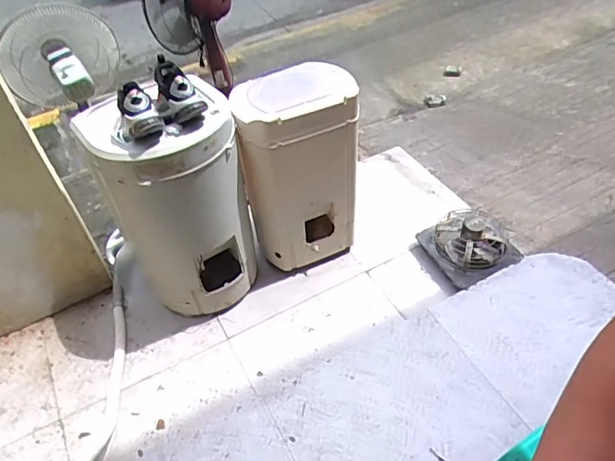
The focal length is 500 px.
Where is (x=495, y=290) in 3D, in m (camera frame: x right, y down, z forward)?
(0.646, 0.205, 1.711)

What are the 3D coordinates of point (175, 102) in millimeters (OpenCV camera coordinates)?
(-372, -361, 1407)

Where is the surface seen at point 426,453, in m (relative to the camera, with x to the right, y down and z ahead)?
(0.327, 0.611, 1.366)

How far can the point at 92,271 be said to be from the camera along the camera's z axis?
6.510 feet

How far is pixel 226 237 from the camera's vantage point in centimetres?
171.5

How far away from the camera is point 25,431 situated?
1675 millimetres

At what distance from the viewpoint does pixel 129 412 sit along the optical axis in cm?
170.6

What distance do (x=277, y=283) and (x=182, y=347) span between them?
1.463 ft

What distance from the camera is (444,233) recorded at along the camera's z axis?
6.642ft

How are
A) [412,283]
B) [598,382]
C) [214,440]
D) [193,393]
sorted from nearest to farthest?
[598,382] < [214,440] < [193,393] < [412,283]

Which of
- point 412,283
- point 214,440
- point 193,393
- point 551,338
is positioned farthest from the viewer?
point 412,283

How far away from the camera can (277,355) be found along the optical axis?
181.6 centimetres

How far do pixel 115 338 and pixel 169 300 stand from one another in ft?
0.89

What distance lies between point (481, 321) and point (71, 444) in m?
1.40

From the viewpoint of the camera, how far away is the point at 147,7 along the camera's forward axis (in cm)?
210.3

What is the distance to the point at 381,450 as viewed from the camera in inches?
54.08

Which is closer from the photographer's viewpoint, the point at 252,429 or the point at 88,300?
the point at 252,429

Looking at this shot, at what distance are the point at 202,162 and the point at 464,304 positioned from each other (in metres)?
0.98

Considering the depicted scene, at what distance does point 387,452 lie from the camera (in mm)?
1369

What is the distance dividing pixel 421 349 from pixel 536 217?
1.18 m

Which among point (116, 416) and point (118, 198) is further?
point (116, 416)

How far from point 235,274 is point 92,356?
0.62 metres

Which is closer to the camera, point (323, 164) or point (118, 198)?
point (118, 198)
